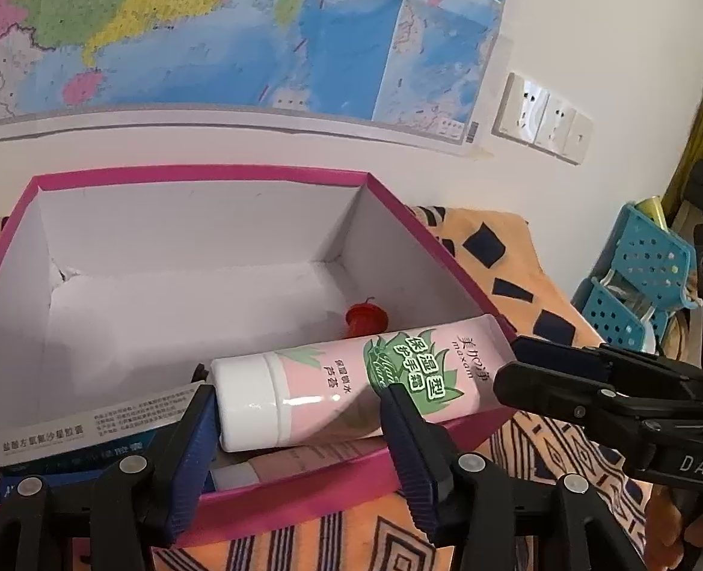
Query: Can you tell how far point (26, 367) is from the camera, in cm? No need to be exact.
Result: About 16 centimetres
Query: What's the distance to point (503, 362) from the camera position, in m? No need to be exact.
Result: About 0.16 metres
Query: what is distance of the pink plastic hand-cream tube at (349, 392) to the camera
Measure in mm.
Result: About 121 millimetres
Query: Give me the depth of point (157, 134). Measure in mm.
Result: About 269 millimetres
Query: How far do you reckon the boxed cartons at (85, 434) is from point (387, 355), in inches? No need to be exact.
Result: About 5 inches
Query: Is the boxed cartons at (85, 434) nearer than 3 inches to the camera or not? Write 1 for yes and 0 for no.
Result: 0
